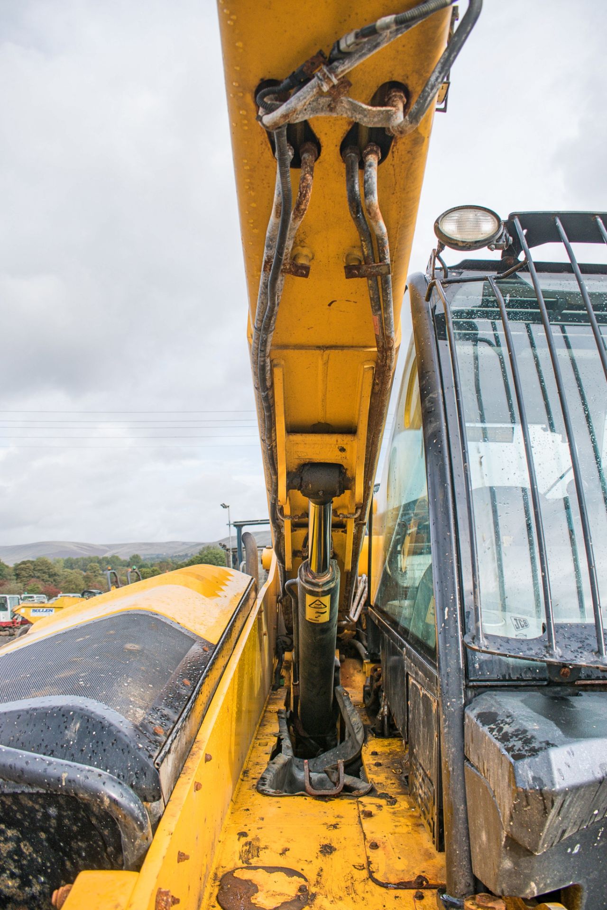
1. Does the black hydraulic pipe at column 317, row 650 surpass 0.055 m in width? Return a boolean.
True
2. Tell me how long the work light is, end to end. Use meters.
close to 0.17 m
3. Find the distance between the work light and the camera. Use meters.
The camera is 1.51 m from the work light.
